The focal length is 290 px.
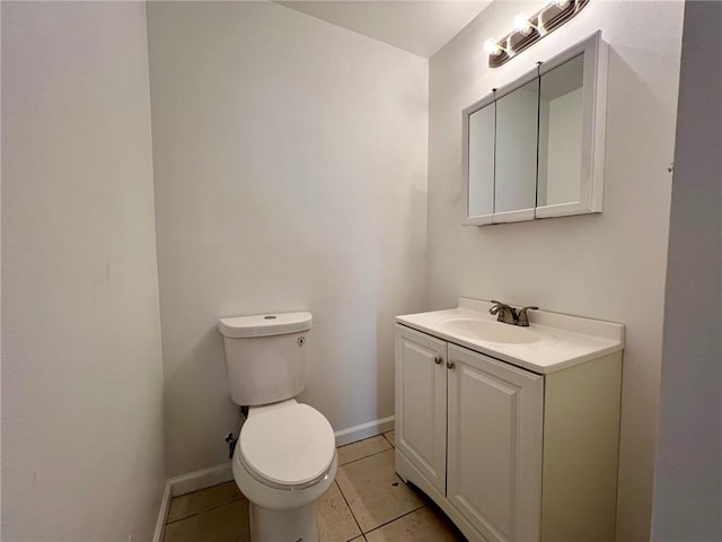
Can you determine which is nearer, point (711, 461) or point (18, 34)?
point (711, 461)

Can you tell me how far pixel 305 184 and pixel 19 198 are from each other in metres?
1.18

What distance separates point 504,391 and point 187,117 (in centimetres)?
169

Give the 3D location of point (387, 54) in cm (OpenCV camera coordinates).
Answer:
(16, -127, 172)

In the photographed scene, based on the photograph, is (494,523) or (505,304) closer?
(494,523)

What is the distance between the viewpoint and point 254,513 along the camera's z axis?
3.57 feet

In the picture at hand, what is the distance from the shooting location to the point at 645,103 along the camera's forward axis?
95cm

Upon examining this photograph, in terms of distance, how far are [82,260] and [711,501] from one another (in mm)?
1076

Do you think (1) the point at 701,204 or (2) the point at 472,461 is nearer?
(1) the point at 701,204

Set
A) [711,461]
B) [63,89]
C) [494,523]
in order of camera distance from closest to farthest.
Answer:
[711,461]
[63,89]
[494,523]

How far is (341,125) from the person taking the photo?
63.9 inches

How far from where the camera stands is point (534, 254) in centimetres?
130

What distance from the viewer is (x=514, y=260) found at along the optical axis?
1.38m

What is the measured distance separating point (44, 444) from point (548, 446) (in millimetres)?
1164

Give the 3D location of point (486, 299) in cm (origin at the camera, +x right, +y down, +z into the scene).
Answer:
(66, 15, 153)

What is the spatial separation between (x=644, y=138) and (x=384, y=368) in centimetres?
159

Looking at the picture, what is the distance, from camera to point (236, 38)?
4.53 feet

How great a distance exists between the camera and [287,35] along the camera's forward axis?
1.47 metres

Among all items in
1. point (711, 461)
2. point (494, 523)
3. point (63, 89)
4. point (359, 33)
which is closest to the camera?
point (711, 461)

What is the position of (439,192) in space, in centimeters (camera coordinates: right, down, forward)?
(49, -49, 182)

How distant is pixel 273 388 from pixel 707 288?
143 centimetres

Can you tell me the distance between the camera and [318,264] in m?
1.62

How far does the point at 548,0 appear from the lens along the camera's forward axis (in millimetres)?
1199
